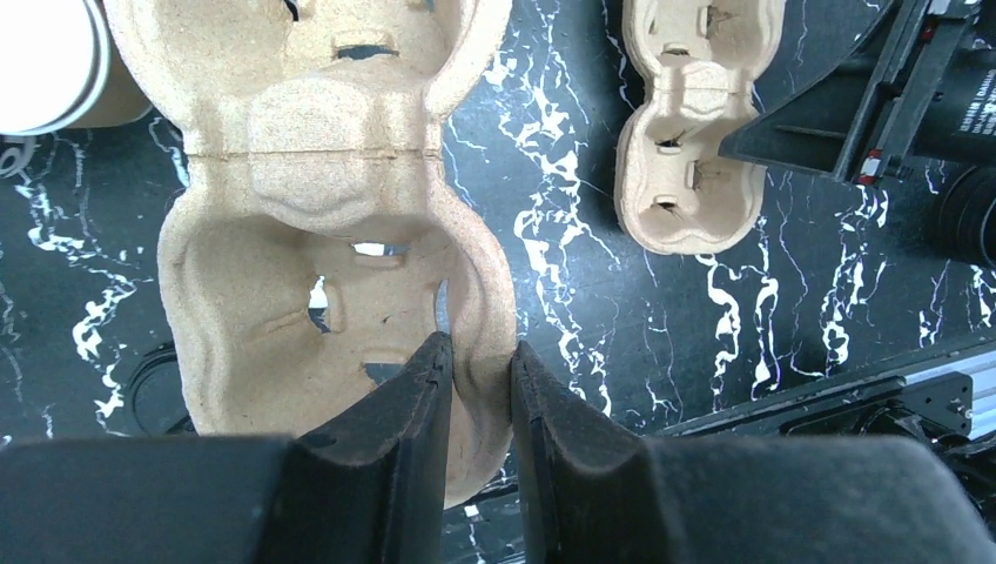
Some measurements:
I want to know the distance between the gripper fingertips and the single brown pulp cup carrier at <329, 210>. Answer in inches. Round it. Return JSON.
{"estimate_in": 2}
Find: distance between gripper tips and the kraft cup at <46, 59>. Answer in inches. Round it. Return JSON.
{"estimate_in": 10}
